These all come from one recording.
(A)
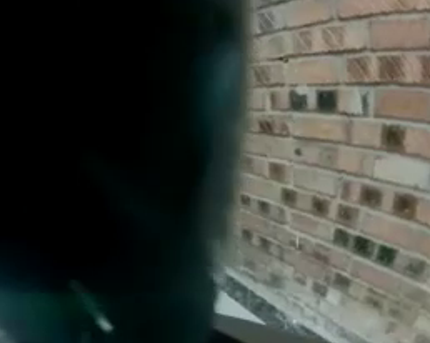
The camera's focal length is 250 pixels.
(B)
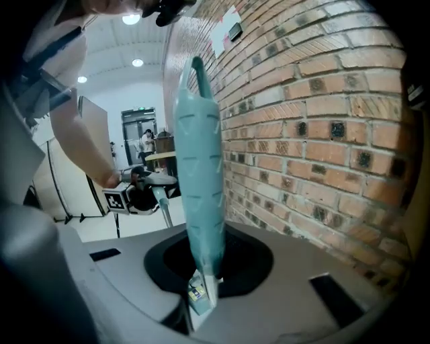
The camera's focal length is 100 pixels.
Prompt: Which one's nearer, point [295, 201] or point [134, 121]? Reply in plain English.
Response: Should be point [295, 201].

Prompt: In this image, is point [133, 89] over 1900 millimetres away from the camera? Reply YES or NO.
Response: YES

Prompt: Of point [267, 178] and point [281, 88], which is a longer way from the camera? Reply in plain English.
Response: I'd go with point [267, 178].

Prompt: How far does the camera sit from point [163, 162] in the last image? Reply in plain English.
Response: Point [163, 162] in the last image sits about 1931 millimetres away.

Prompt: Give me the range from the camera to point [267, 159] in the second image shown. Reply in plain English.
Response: Roughly 355 millimetres from the viewpoint.

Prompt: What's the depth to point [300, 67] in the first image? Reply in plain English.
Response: About 529 millimetres from the camera.

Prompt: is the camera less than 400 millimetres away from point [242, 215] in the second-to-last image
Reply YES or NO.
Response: NO

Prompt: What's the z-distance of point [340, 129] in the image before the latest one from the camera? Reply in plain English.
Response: Roughly 511 millimetres.

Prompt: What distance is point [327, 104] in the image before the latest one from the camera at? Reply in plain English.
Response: It's roughly 515 millimetres from the lens.

